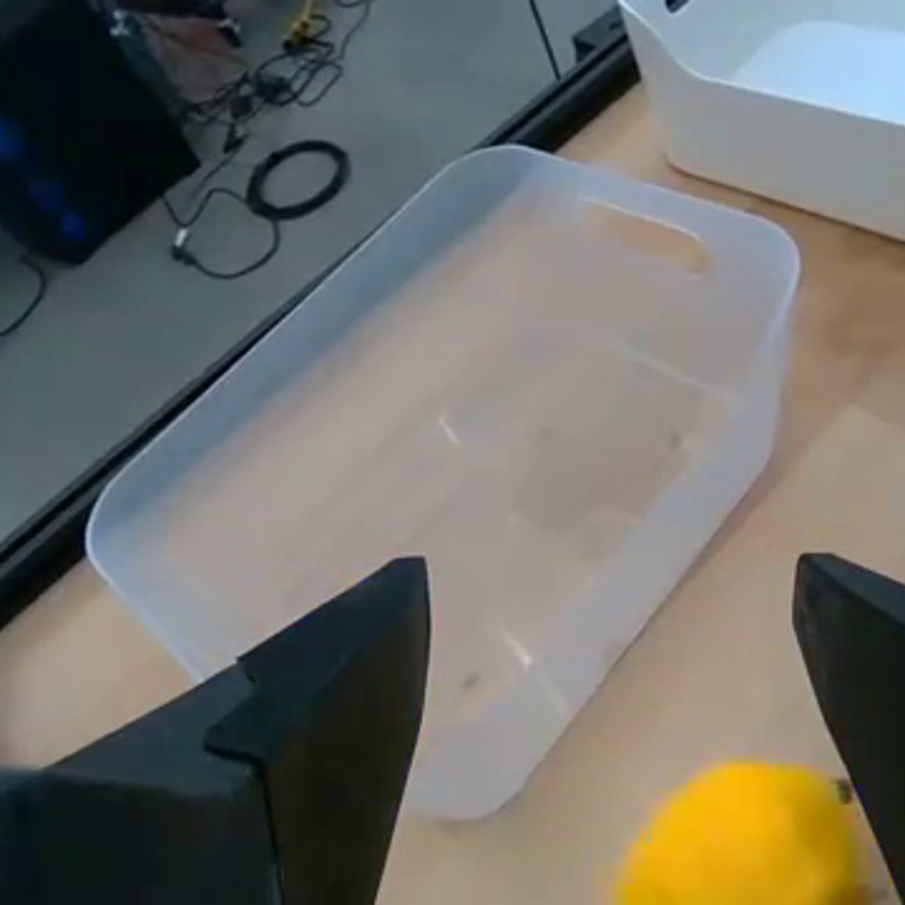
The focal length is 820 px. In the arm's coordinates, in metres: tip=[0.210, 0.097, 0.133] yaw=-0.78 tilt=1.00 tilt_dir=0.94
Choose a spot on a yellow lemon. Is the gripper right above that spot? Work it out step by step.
Yellow lemon: at (745, 843)
Going straight down, the gripper lands at: (674, 799)
Offset right in the picture ≈ 0.015 m
Offset up in the picture ≈ -0.011 m
Picture right, in the arm's axes = (cos(yaw), sin(yaw)) = (cos(-0.78), sin(-0.78)) = (0.711, -0.703)
Picture up, in the arm's axes = (-sin(yaw), cos(yaw)) = (0.703, 0.711)
Move = offset right × picture right + offset up × picture up = 0.015 × (0.711, -0.703) + (-0.011) × (0.703, 0.711) = (0.003, -0.018) m
Goal = tip + move = (0.210, 0.097) + (0.003, -0.018) = (0.213, 0.079) m
Distance to move = √(0.003² + (-0.018)²) = 0.018 m
Lined up (within 0.02 m)? 0.018 < 0.02, so yes
